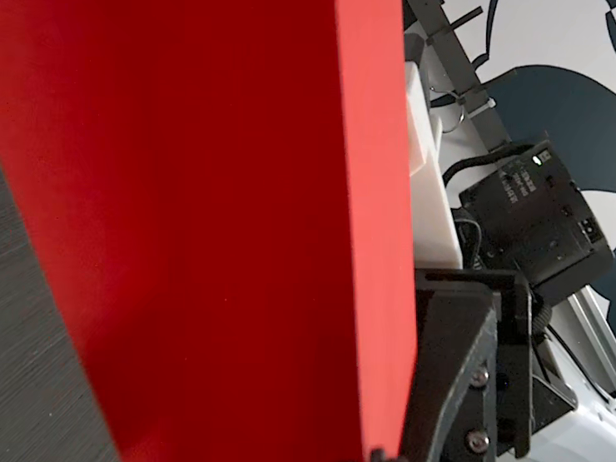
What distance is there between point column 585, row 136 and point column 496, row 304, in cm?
57.1 cm.
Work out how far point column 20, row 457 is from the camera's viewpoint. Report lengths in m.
0.497 m.
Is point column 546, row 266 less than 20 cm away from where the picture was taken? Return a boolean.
False
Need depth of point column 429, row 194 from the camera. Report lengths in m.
0.187 m.
